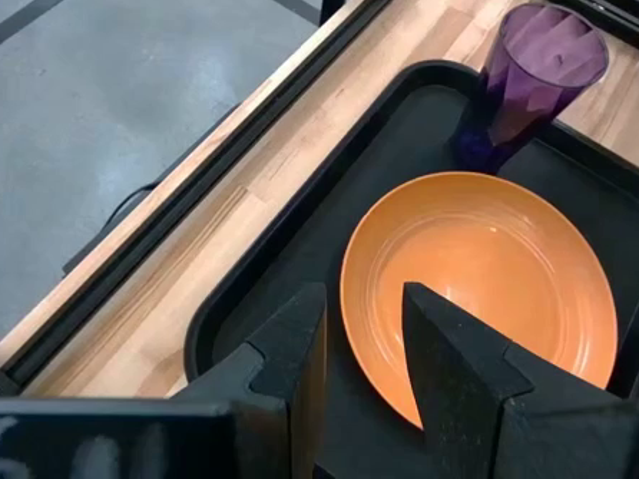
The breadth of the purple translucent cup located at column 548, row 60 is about 3.1 in.
